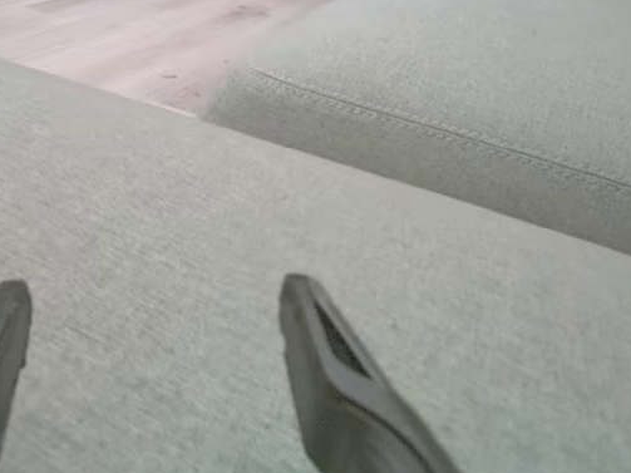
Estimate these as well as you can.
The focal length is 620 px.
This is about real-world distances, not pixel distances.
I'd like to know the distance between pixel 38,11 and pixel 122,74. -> Best guess: 0.5 m.
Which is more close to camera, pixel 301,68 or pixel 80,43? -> It's pixel 301,68.
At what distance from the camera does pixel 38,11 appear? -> Roughly 1.6 m.
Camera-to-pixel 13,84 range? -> Around 0.3 m.
